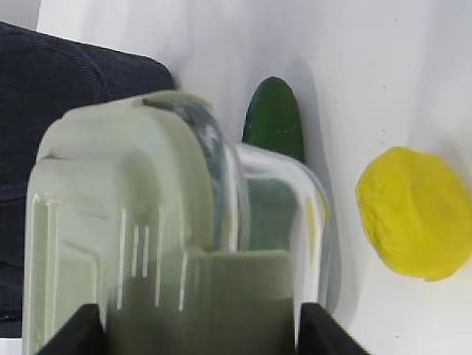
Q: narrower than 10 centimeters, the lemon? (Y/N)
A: Y
